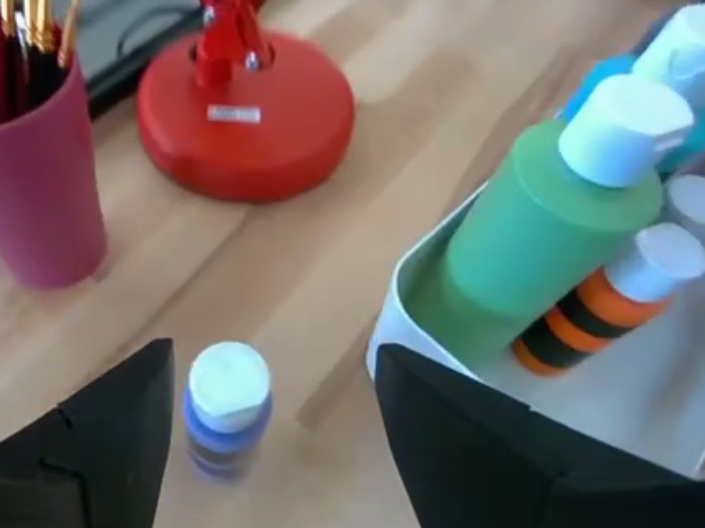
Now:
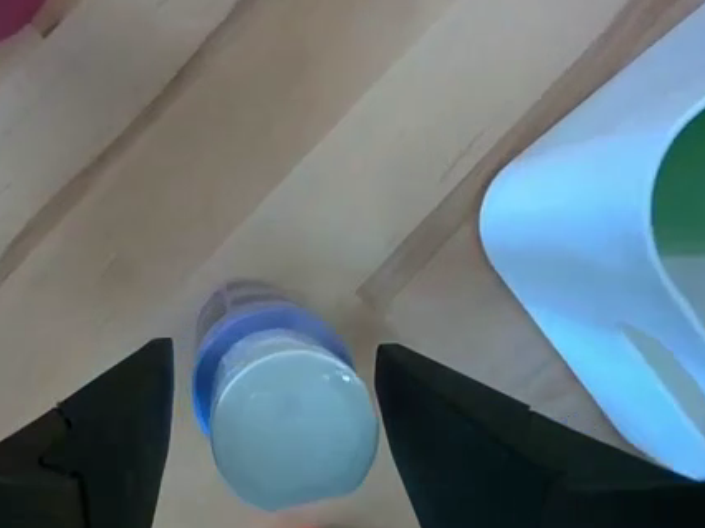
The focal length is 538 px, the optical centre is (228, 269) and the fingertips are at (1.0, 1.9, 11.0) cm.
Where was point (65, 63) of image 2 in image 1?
[109, 295]
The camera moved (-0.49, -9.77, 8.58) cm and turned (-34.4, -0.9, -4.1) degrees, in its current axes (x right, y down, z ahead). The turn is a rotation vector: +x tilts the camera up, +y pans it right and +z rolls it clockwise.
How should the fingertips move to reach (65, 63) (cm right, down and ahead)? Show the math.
Same point in image 1: (109, 295)
Lens distortion: small
With the camera's turn undone = (109, 295) rotated by (34.4, 0.9, 4.1) degrees = (109, -72)
Disparity in y = -72 − 63 = -135 px
Pixels from centre = -72 − 269 = -341 px
Depth = (focal length × move down − pixels from centre × move ahead) / disparity = (538 × (-9.77) − (-341) × 8.58) / (-135) = (-5256.26 − (-2925.78)) / (-135) = -2330.48 / (-135) = 17.3 cm
Right of the camera = (x − centre x) × depth / focal length = (65 − 228) × 17.3 / 538 = -5.2 cm
Down from the camera = (y − centre y) × depth / focal length = (63 − 269) × 17.3 / 538 = -6.6 cm
Offset = (right, down, depth) − fingertips = (-5.2, -6.6, 17.3) − (1.0, 1.9, 11.0) = (-6.2, -8.5, 6.3) cm
Between the fingers? no
